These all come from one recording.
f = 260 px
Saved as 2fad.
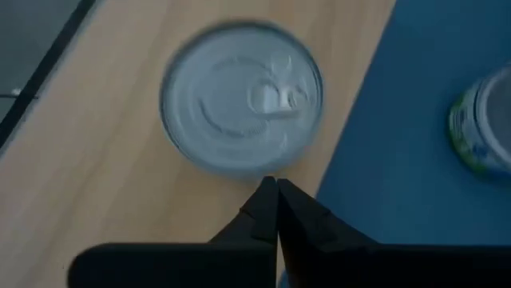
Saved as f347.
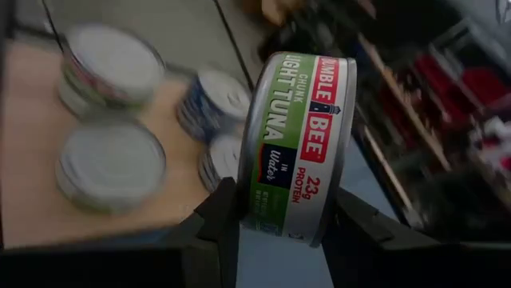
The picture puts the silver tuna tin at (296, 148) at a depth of 8.2 centimeters.
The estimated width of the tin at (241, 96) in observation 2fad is 8.5 centimeters.
